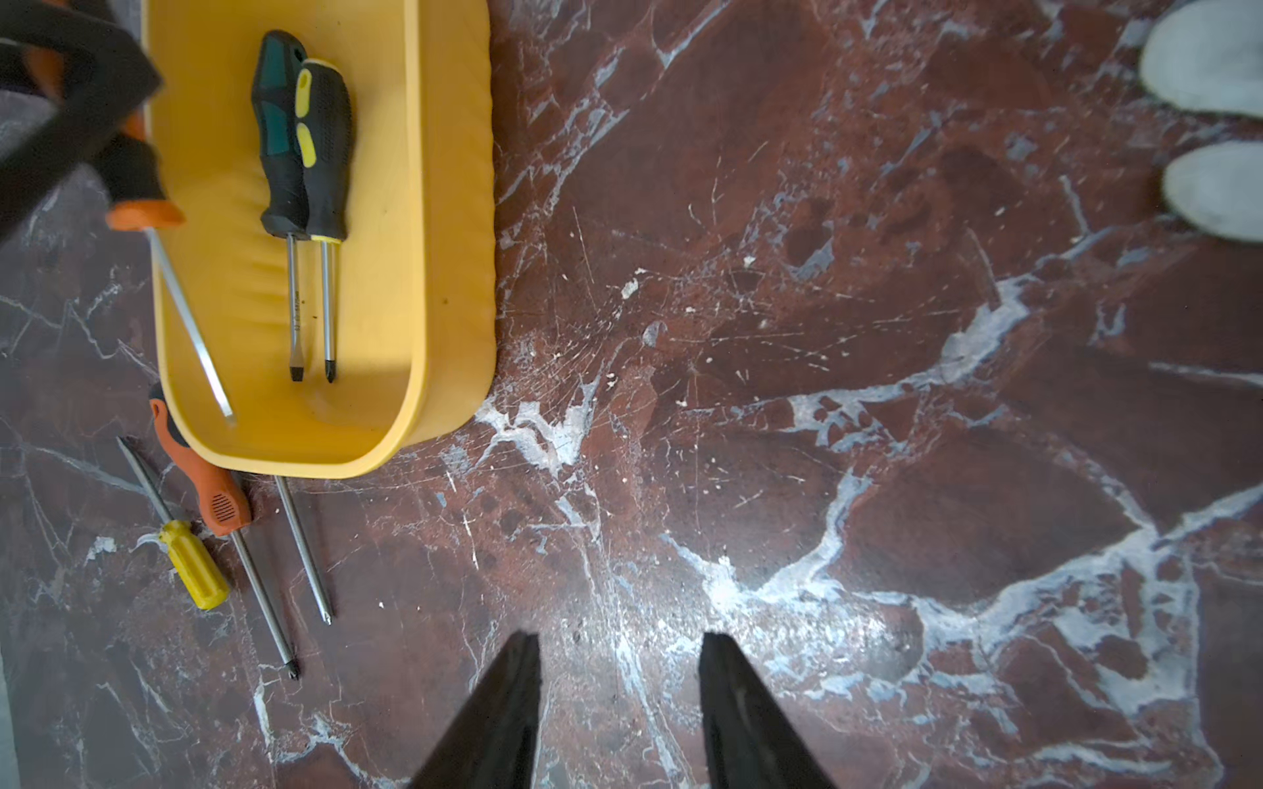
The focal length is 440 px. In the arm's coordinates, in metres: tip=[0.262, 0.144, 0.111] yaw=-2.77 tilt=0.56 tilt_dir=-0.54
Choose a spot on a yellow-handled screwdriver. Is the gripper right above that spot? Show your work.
Yellow-handled screwdriver: at (204, 579)
Spot straight below the gripper: (705, 514)
Offset right in the image ≈ -0.331 m
Offset up in the image ≈ -0.074 m
Image right, in the arm's axes = (cos(yaw), sin(yaw)) = (cos(-2.77), sin(-2.77)) = (-0.932, -0.363)
Image up, in the arm's axes = (-sin(yaw), cos(yaw)) = (0.363, -0.932)
Move = offset right * image right + offset up * image up = -0.331 * (-0.932, -0.363) + (-0.074) * (0.363, -0.932) = (0.282, 0.189) m
New position = tip + move = (0.262, 0.144) + (0.282, 0.189) = (0.544, 0.333) m
Length of the move = sqrt(0.282^2 + 0.189^2) = 0.339 m
Lined up (within 0.02 m)? 0.339 >= 0.02, so no
